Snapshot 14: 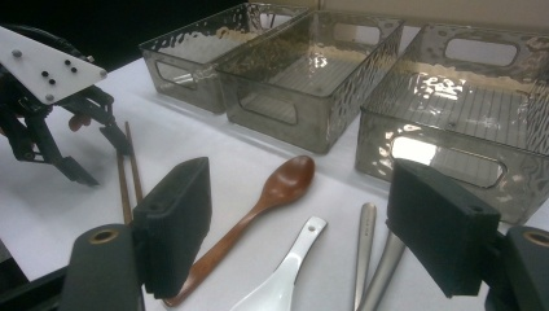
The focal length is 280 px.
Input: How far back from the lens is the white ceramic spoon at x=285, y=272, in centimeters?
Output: 21.2
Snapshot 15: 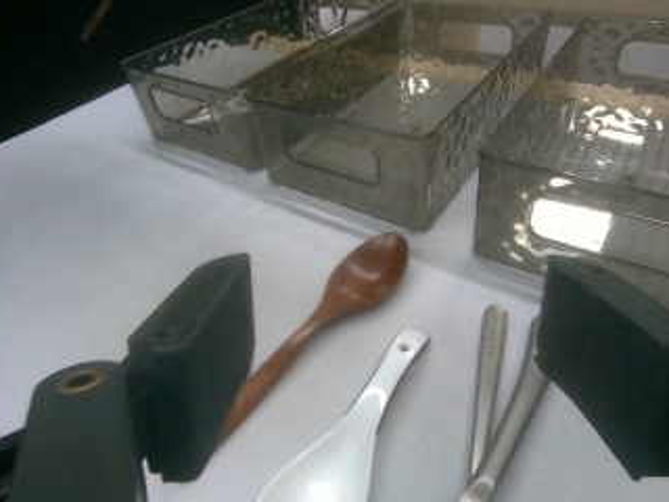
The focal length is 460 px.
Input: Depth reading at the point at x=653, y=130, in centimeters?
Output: 38.3
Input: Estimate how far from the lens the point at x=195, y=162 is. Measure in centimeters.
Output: 43.2
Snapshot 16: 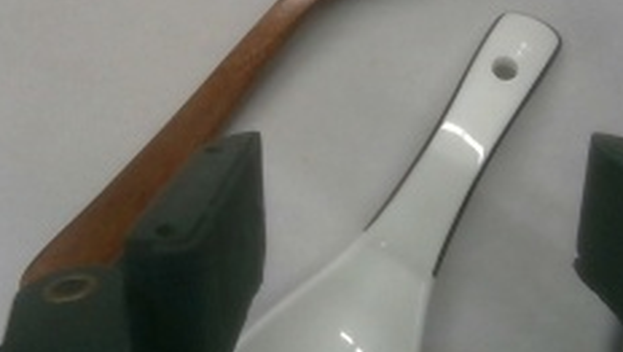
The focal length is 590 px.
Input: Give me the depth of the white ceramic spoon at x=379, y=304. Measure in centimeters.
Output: 12.8
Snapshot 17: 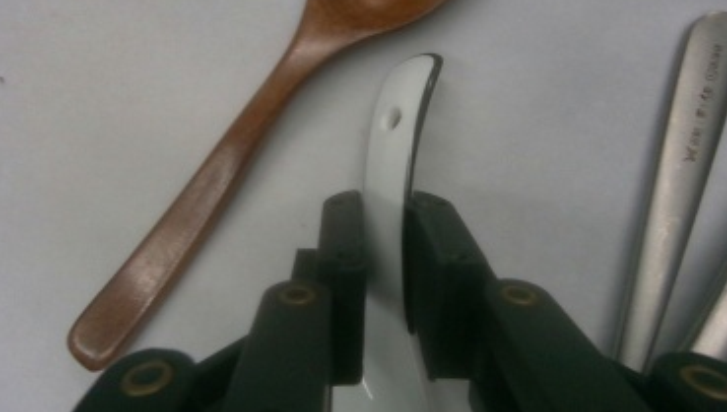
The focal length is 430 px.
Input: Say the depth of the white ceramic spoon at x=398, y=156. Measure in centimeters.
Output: 9.5
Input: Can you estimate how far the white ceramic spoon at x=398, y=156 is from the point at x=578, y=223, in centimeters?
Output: 5.2
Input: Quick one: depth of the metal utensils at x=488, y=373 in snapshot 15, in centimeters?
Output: 23.2
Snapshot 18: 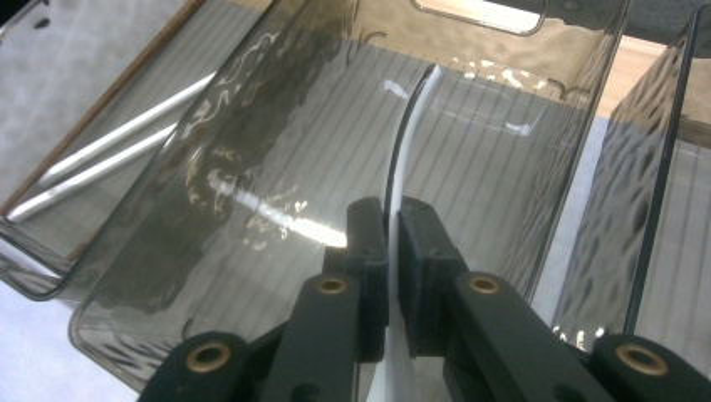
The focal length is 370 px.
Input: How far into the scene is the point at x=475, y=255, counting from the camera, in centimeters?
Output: 20.8
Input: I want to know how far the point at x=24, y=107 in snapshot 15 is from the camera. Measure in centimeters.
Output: 55.6
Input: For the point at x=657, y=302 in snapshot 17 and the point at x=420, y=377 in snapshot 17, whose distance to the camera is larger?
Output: point at x=657, y=302 in snapshot 17
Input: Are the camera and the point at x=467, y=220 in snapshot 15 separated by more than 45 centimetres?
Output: No.
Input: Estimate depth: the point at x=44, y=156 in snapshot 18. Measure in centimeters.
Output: 26.2
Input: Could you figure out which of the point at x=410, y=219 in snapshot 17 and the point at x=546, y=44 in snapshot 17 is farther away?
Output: point at x=546, y=44 in snapshot 17
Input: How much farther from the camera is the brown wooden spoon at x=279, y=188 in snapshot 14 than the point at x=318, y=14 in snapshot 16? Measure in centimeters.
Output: 11.5
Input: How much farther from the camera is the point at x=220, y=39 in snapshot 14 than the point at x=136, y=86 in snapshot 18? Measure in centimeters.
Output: 26.1
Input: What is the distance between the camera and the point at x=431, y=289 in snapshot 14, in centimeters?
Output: 20.6
